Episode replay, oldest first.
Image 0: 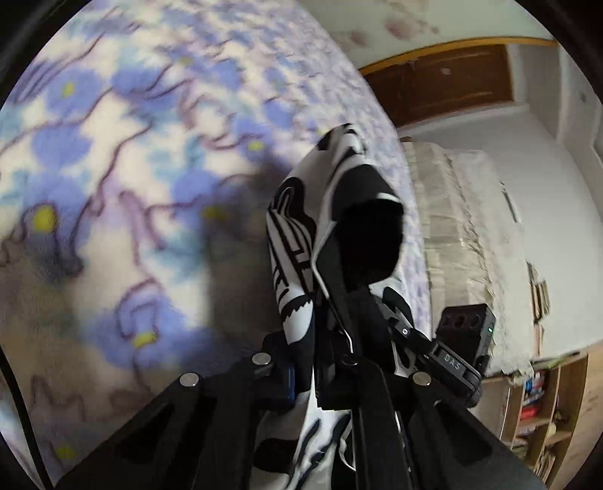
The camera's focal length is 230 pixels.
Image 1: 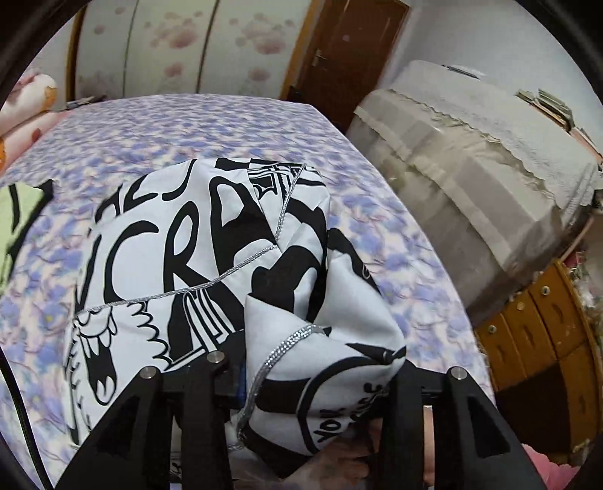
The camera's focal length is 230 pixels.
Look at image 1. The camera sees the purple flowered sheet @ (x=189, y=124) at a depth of 62.6 centimetres.
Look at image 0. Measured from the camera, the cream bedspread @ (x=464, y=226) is 106.8 centimetres away.
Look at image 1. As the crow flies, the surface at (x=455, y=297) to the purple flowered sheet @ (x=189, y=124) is 89.1 centimetres.
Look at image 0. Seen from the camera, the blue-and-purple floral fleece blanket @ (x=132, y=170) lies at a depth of 8.3 centimetres.
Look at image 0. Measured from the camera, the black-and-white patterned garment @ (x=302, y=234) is 10.8 centimetres away.
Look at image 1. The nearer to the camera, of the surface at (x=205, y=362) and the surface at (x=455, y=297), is the surface at (x=205, y=362).
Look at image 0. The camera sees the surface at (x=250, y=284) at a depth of 13.2 centimetres.
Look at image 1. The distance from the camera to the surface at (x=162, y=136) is 53.4 centimetres.
